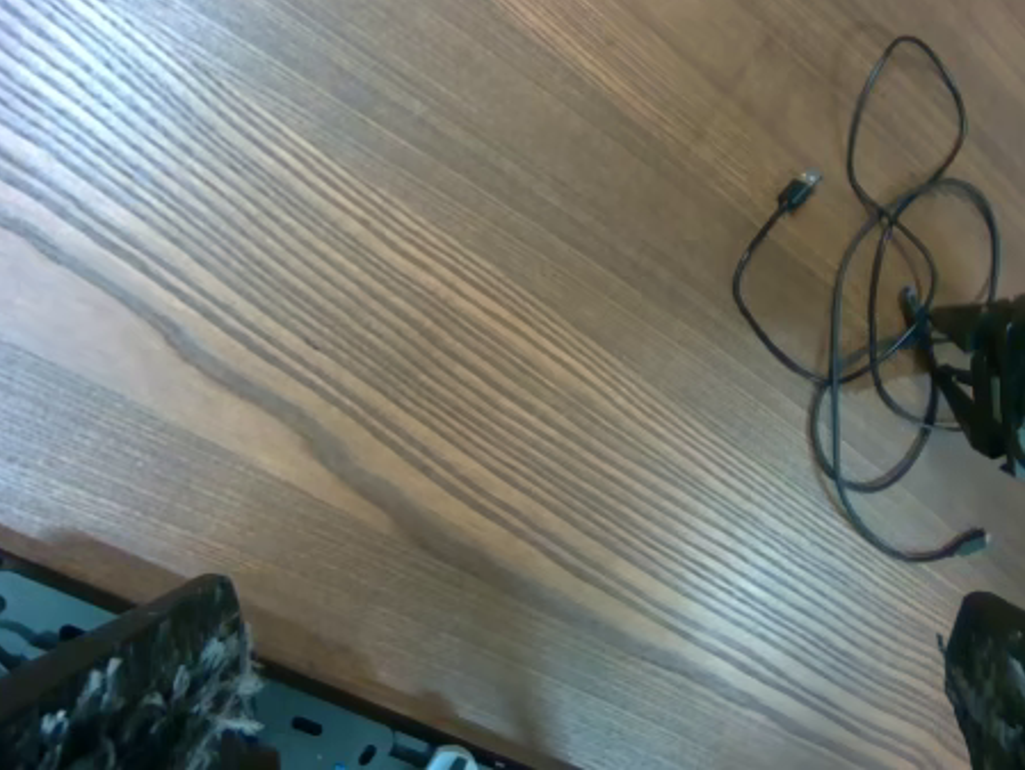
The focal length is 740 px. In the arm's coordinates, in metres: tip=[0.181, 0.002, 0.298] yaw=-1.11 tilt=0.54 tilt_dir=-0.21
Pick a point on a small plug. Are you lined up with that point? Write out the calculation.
Small plug: pixel (795, 195)
Where the gripper would land: (394, 397)
Gap right in the picture: about 0.247 m
Gap up in the picture: about 0.123 m
Picture right, in the arm's axes = (cos(yaw), sin(yaw)) = (cos(-1.11), sin(-1.11)) = (0.445, -0.896)
Picture up, in the arm's axes = (-sin(yaw), cos(yaw)) = (0.896, 0.445)
Move = gap right * picture right + gap up * picture up = 0.247 * (0.445, -0.896) + 0.123 * (0.896, 0.445) = (0.220, -0.167) m
New position = tip + move = (0.181, 0.002) + (0.220, -0.167) = (0.401, -0.165) m
Distance to move = sqrt(0.220^2 + (-0.167)^2) = 0.276 m
Lined up (within 0.02 m)? 0.276 >= 0.02, so no
